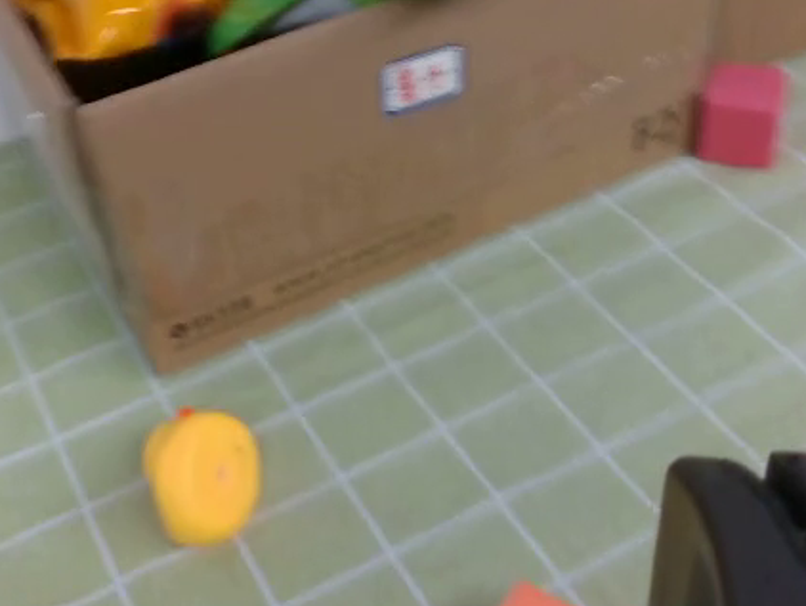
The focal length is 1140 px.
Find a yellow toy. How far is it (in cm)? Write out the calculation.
Pixel: (203, 476)
Opposite edges: (201, 410), (201, 545)
Size in pixels = 545 - 410 = 135 px
Real size ≈ 5.1 cm
Depth = focal length · real size / size in pixels = 1140 · 5.1 / 135 = 43.1 cm
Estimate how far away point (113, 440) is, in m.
0.49
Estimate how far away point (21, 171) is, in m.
0.62
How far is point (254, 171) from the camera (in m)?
0.46
